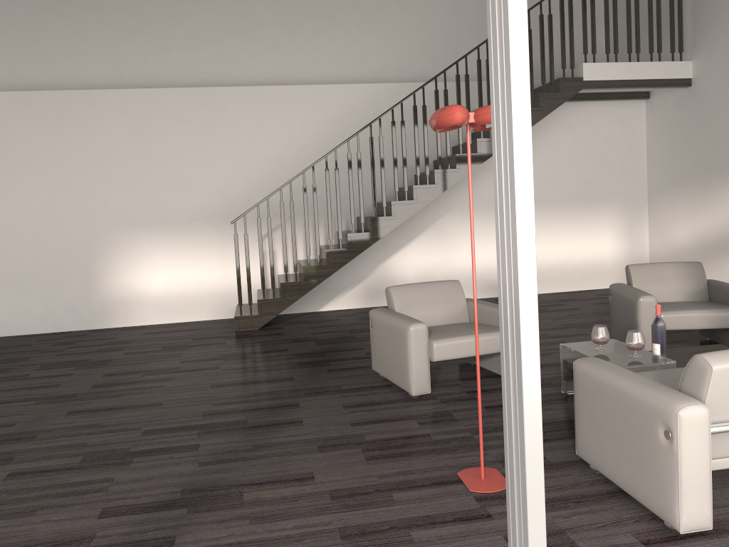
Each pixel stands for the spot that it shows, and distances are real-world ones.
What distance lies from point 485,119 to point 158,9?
7.48 meters

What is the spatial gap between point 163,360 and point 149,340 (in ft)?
3.77

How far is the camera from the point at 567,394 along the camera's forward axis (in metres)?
4.31

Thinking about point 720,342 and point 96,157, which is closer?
point 720,342

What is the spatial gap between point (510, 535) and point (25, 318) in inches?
298

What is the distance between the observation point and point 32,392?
202 inches

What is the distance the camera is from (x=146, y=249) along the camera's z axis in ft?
26.5

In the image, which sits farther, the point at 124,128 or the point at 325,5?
the point at 325,5

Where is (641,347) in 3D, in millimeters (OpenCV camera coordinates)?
(1691, 598, 3848)

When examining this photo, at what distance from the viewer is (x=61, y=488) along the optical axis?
128 inches

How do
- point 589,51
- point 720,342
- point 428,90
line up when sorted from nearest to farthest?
point 720,342 < point 428,90 < point 589,51

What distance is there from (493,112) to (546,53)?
28.8 feet

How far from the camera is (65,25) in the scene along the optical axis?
869 cm

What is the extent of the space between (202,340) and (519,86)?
230 inches

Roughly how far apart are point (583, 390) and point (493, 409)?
111 cm

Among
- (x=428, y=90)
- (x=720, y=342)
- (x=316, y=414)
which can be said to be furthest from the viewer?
(x=428, y=90)

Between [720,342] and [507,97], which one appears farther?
[720,342]

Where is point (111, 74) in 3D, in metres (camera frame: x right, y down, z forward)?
(-3.54, -2.44, 8.82)

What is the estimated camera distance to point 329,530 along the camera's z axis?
2.67 meters

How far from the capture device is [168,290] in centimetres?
814

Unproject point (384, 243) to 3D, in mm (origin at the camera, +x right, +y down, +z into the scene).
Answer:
(276, -70, 8573)

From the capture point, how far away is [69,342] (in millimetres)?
7189

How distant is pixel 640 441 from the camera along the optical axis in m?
2.64
